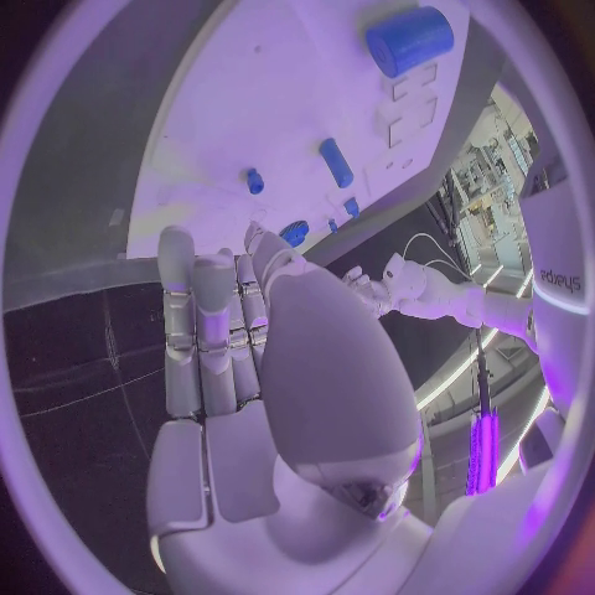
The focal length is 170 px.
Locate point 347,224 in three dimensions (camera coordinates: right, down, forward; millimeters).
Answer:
(152, -157, 424)

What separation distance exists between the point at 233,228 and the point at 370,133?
196mm

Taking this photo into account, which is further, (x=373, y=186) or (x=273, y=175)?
(x=373, y=186)

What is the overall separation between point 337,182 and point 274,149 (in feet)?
0.205

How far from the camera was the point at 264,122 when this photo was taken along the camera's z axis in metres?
0.100

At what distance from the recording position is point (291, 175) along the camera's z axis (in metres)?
0.169

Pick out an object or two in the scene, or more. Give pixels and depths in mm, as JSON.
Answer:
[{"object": "board", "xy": [286, 112], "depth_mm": 99}]

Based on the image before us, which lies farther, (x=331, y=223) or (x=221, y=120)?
(x=331, y=223)

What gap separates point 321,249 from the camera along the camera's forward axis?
0.538 m

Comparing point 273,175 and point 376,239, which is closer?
point 273,175

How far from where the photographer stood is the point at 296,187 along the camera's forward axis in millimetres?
194

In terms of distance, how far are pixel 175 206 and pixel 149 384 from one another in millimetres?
695

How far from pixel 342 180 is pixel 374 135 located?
9.2 centimetres

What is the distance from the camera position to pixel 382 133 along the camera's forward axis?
5.78 inches

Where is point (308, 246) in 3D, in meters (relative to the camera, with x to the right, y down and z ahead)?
(0.043, -0.107, 0.429)

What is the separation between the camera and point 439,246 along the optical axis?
22.82 inches

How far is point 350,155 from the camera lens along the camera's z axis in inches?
6.75

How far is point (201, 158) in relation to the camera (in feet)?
0.330
